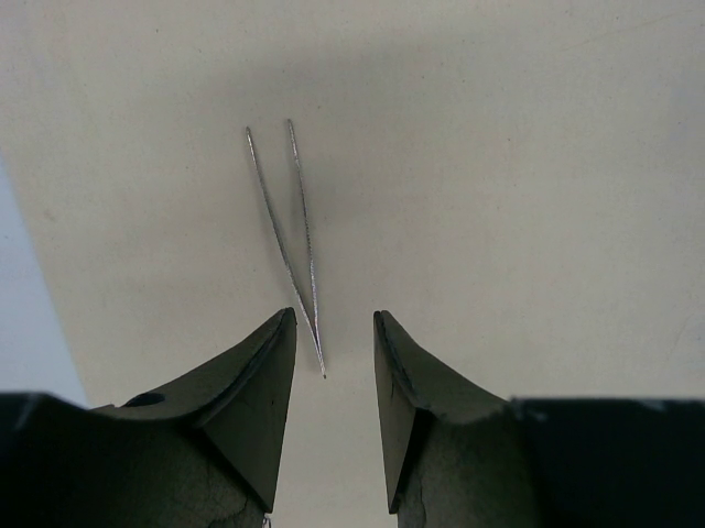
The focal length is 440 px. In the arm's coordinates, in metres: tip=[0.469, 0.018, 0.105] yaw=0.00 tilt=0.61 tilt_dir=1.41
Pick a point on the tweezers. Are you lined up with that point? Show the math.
Tweezers: pixel (312, 321)
Where the gripper would land if lowered vertically: (326, 257)
Offset right in the image ~ -0.009 m
Offset up in the image ~ -0.036 m
Image right, in the arm's axes = (cos(yaw), sin(yaw)) = (cos(0.00), sin(0.00)) = (1.000, 0.000)
Image up, in the arm's axes = (-sin(yaw), cos(yaw)) = (0.000, 1.000)
Move = offset right * image right + offset up * image up = -0.009 * (1.000, 0.000) + (-0.036) * (0.000, 1.000) = (-0.009, -0.036) m
New position = tip + move = (0.469, 0.018) + (-0.009, -0.036) = (0.460, -0.018) m
Distance to move = sqrt((-0.009)**2 + (-0.036)**2) = 0.037 m
Lined up (within 0.02 m)? 0.037 >= 0.02, so no
